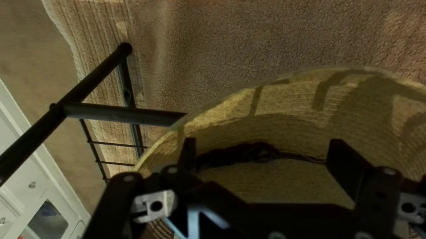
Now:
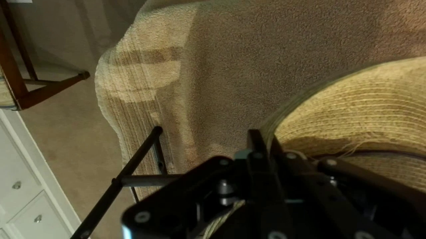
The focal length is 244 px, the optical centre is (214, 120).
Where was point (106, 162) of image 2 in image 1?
[70, 85]
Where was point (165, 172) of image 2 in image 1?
[132, 104]
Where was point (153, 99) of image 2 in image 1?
[121, 1]
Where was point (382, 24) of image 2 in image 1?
out of view
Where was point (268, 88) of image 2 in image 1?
[282, 10]
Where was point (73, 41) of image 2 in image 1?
out of view
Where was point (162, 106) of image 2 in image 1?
[133, 13]
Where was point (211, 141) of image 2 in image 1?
[194, 73]
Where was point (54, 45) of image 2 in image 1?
out of view
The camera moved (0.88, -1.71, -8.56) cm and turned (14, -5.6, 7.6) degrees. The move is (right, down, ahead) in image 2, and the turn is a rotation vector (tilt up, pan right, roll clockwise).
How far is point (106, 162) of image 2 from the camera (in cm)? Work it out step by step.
In image 1: (70, 85)
Lens distortion: small
Corrected for the turn = (70, 85) rotated by (-14, 5.6, -7.6) degrees = (101, 162)
Shift in x = 101 - 106 = -5 px, too small to triangulate
Depth ≈ 151.2 cm
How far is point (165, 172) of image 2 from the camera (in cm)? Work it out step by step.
In image 1: (132, 104)
Lens distortion: small
Corrected for the turn = (132, 104) rotated by (-14, 5.6, -7.6) degrees = (159, 173)
Shift in x = 159 - 165 = -6 px, too small to triangulate
Depth ≈ 45.6 cm
